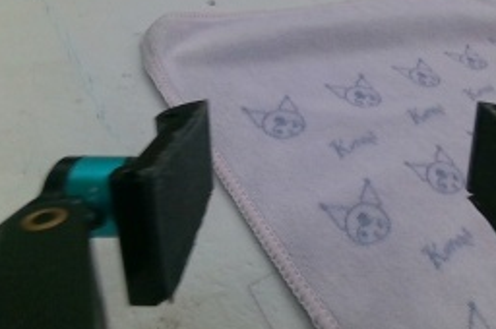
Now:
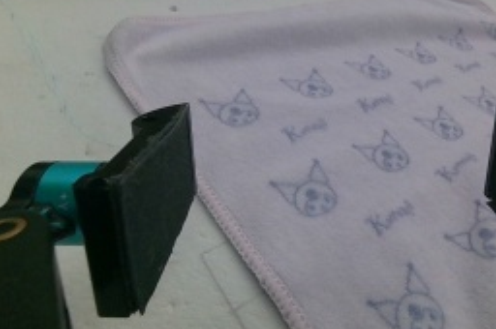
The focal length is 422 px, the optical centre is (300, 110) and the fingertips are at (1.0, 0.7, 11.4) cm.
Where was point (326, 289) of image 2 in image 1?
out of view
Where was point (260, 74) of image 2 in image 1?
[305, 79]
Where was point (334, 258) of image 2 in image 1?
[390, 294]
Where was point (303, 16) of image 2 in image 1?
[346, 14]
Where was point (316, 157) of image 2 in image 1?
[367, 176]
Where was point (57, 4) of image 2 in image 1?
out of view
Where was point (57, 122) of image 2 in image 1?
[94, 130]
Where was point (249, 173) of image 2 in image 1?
[296, 192]
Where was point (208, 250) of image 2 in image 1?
[256, 281]
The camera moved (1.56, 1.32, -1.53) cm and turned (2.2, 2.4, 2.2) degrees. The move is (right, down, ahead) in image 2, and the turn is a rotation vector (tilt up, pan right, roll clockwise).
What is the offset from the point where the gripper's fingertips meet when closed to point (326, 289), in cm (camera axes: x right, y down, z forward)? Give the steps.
Same point in image 1: out of view, so can't triangulate
Estimated depth: about 15.6 cm
Right of the camera = (x - centre x) * depth / focal length = (326 - 300) * 15.6 / 422 = 1.0 cm
Down from the camera = (y - centre y) * depth / focal length = (289 - 110) * 15.6 / 422 = 6.6 cm
From the fingertips = (right, down, depth) - fingertips = (1.0, 6.6, 15.6) - (1.0, 0.7, 11.4) = (0.0, 5.9, 4.2) cm
Would the fingertips close on that exact spot? no
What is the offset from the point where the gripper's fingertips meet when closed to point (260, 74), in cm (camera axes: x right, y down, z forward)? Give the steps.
Same point in image 1: (305, 79)
Lens distortion: small
Without the rotation = (305, 79) rotated by (-2.2, -2.4, -2.2) degrees = (286, 95)
Disparity in x = 286 - 260 = 26 px
Pixels from centre = 286 - 300 = -14 px
Depth = (focal length * move right - pixels from centre * move ahead) / disparity = (422 * 1.56 - (-14) * (-1.53)) / 26 = (658.32 - 21.42) / 26 = 636.9 / 26 = 24.5 cm
Right of the camera = (x - centre x) * depth / focal length = (260 - 300) * 24.5 / 422 = -2.3 cm
Down from the camera = (y - centre y) * depth / focal length = (74 - 110) * 24.5 / 422 = -2.1 cm
From the fingertips = (right, down, depth) - fingertips = (-2.3, -2.1, 24.5) - (1.0, 0.7, 11.4) = (-3.3, -2.8, 13.1) cm
Would the fingertips close on that exact spot? no
